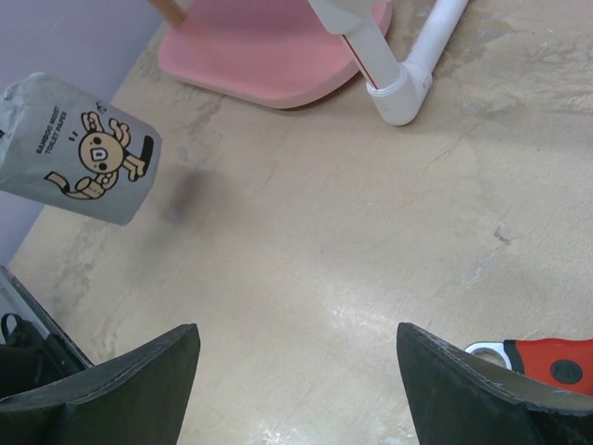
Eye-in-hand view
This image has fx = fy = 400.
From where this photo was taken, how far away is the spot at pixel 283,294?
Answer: 34.1 centimeters
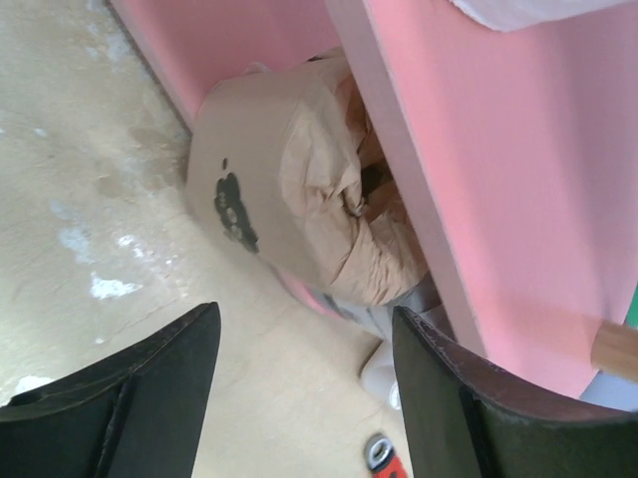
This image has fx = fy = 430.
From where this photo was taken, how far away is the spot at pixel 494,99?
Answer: 14.9 centimeters
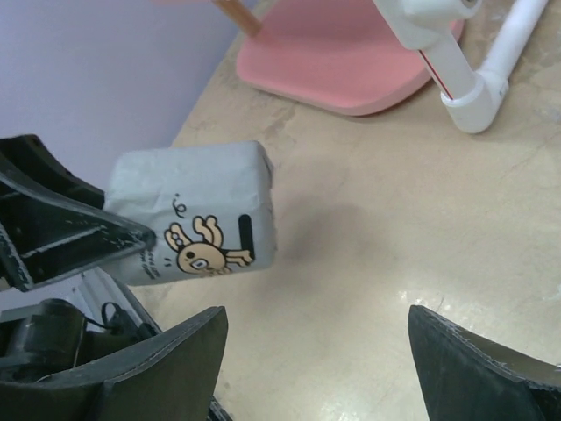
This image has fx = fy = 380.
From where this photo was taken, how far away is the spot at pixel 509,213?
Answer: 26.6 centimeters
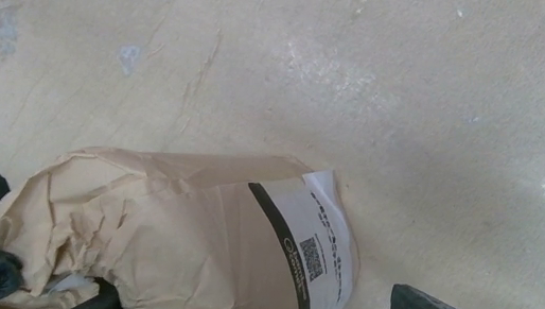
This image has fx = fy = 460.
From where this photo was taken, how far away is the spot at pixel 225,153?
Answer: 24.3 centimeters
